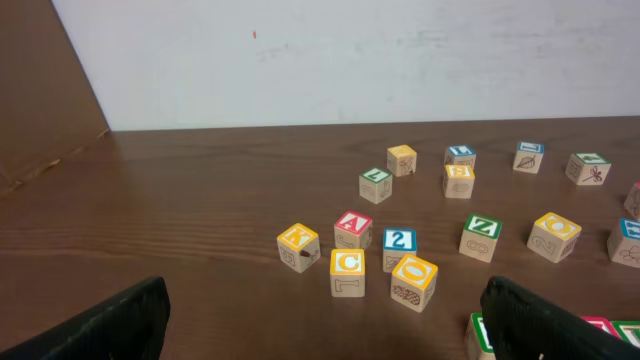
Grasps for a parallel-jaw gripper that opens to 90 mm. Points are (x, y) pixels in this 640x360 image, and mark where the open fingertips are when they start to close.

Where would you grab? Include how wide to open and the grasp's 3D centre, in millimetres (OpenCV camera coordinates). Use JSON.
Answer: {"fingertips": [[319, 280], [376, 278]], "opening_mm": 52, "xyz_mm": [23, 90, 295]}

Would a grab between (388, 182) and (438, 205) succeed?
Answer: No

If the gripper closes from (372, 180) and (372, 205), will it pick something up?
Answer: Yes

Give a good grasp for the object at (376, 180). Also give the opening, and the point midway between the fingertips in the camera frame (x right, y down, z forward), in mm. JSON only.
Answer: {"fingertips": [[362, 207], [402, 183]], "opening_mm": 73, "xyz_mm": [75, 18, 402]}

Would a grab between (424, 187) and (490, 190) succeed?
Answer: Yes

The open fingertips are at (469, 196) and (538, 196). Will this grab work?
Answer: No

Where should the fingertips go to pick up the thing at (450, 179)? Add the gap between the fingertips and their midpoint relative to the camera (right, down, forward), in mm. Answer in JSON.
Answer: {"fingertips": [[434, 187], [479, 188]], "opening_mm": 53, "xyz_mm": [166, 9, 402]}

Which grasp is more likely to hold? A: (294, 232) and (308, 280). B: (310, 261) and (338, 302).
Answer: A

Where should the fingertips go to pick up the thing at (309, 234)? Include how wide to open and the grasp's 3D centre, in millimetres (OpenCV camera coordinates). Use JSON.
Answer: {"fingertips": [[268, 248], [334, 258]], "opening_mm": 71, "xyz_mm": [-22, 74, 328]}

